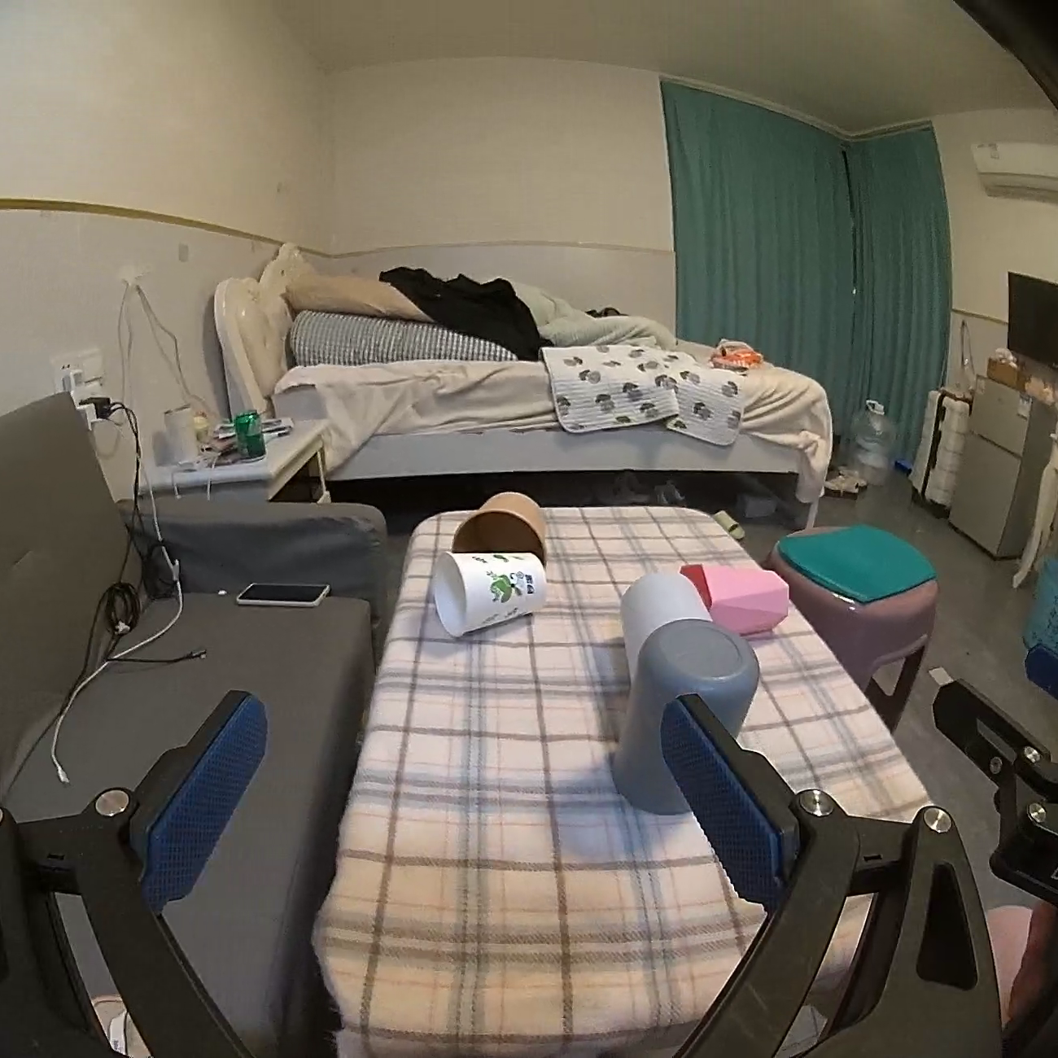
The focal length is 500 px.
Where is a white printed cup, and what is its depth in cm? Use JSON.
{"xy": [488, 590], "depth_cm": 39.9}
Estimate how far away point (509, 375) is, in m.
1.49
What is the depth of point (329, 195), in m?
2.40
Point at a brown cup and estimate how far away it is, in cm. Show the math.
Pixel: (500, 520)
Endpoints: (466, 519), (546, 530)
Size in the image = √((546 - 466)² + (530 - 519)²) = 81 px
Real size ≈ 7.5 cm
Depth = focal length · real size / size in the image = 500 · 7.5 / 81 = 46.3 cm
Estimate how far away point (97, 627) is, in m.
0.69
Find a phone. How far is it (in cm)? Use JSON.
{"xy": [280, 594], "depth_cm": 86.1}
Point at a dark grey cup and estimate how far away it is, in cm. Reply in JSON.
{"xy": [697, 662], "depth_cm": 22.8}
